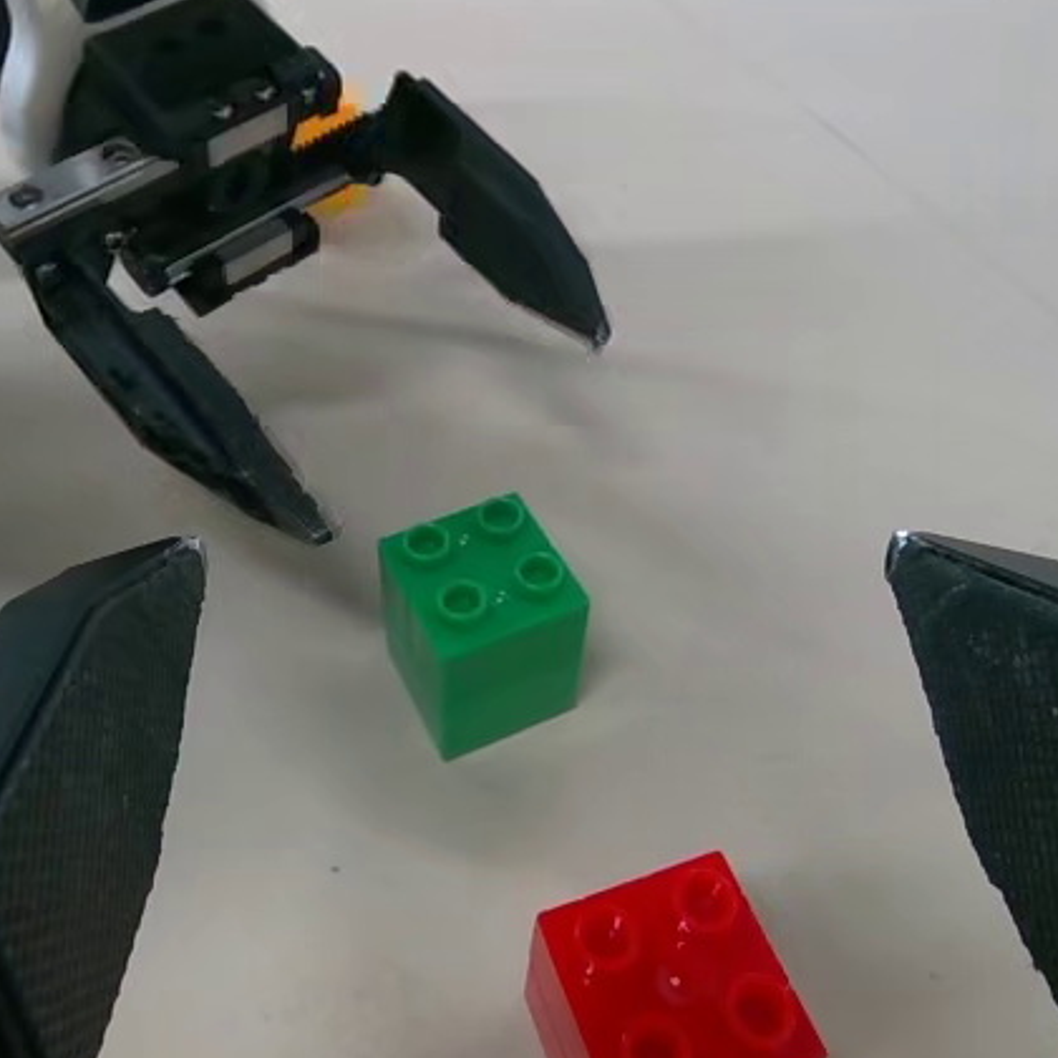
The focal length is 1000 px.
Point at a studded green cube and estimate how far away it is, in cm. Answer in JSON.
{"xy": [484, 610], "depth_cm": 17.6}
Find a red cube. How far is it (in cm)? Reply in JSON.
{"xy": [653, 976], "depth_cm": 13.5}
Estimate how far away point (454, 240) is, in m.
0.235
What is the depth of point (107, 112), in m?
0.200
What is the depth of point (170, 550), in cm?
9.3
